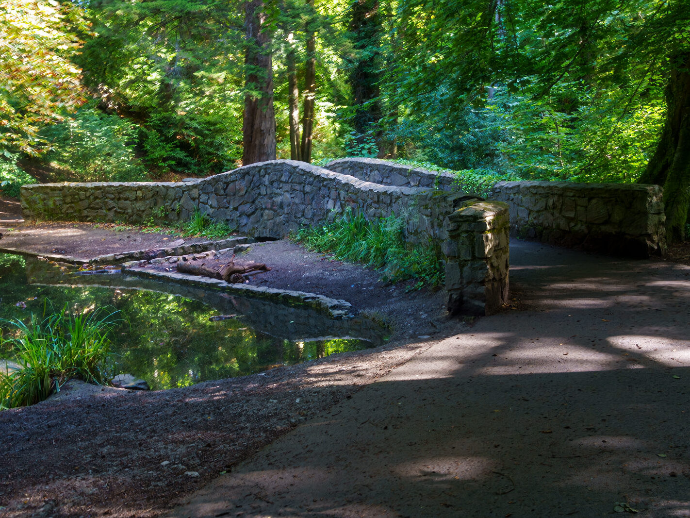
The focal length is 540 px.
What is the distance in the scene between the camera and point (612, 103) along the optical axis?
9539mm

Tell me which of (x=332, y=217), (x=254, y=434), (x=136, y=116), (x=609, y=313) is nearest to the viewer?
(x=254, y=434)

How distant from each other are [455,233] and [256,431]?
287 centimetres

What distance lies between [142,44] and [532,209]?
33.3 ft

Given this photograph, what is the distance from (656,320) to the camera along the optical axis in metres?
4.57

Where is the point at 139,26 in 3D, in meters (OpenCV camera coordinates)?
(-5.16, -5.84, 13.66)

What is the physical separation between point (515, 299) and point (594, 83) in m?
6.89

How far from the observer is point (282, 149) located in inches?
955

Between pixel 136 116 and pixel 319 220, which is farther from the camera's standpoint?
pixel 136 116

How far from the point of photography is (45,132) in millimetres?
18016

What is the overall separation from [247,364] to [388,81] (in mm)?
5475

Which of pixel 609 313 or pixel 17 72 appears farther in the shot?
pixel 17 72

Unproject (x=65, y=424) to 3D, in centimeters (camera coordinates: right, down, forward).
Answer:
(-187, 111, 363)

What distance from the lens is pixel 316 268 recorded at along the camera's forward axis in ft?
31.0

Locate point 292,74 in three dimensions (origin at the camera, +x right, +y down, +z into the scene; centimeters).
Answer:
(-153, -534, 1574)

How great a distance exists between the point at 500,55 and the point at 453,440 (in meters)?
5.98

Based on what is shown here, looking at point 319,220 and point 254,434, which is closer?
point 254,434

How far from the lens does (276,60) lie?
14.2 m

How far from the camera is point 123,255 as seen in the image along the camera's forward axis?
11.4m

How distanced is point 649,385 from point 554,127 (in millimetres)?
9719

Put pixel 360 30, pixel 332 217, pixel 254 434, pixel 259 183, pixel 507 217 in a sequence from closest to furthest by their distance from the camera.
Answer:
pixel 254 434 < pixel 507 217 < pixel 332 217 < pixel 259 183 < pixel 360 30

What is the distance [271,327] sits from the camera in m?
6.95

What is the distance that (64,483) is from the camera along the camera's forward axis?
2.74 meters
